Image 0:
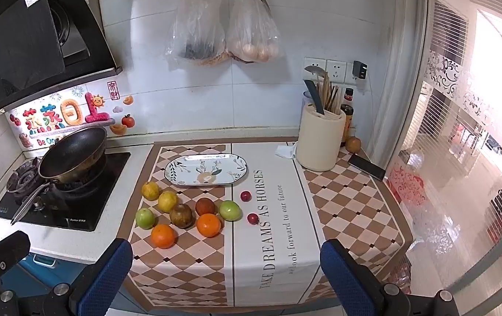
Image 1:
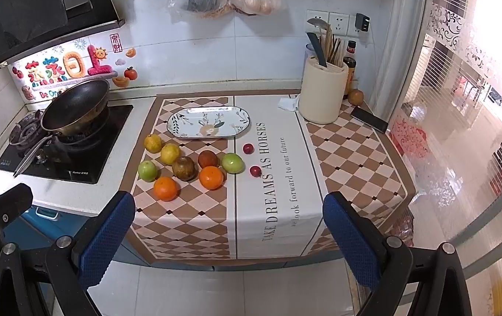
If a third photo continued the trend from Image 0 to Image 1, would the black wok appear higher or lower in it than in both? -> higher
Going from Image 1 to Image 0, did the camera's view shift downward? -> no
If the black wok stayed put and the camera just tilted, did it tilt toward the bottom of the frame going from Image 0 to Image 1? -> yes
